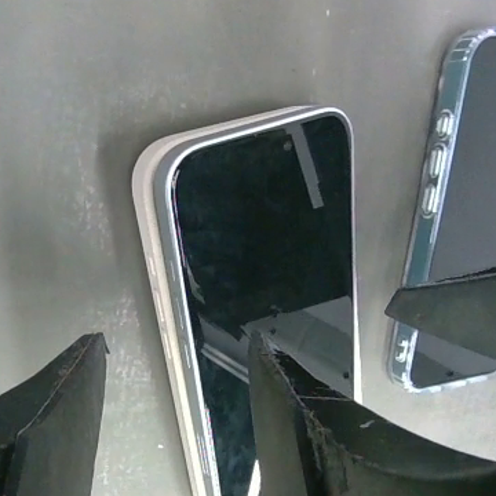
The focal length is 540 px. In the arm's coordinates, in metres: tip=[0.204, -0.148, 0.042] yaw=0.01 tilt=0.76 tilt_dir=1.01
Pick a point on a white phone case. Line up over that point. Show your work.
White phone case: at (161, 291)
Going straight down, the gripper lands at: (133, 316)
Offset right in the picture: about 0.004 m
Offset up in the picture: about 0.012 m
Picture right, in the arm's axes = (cos(yaw), sin(yaw)) = (cos(0.01), sin(0.01)) = (1.000, 0.010)
Picture up, in the arm's axes = (-sin(yaw), cos(yaw)) = (-0.010, 1.000)
Move = offset right * picture right + offset up * picture up = 0.004 * (1.000, 0.010) + 0.012 * (-0.010, 1.000) = (0.004, 0.012) m
New position = tip + move = (0.204, -0.148) + (0.004, 0.012) = (0.208, -0.136) m
Distance to move = sqrt(0.004^2 + 0.012^2) = 0.013 m
Already lined up (within 0.02 m)? 0.013 < 0.02, so yes
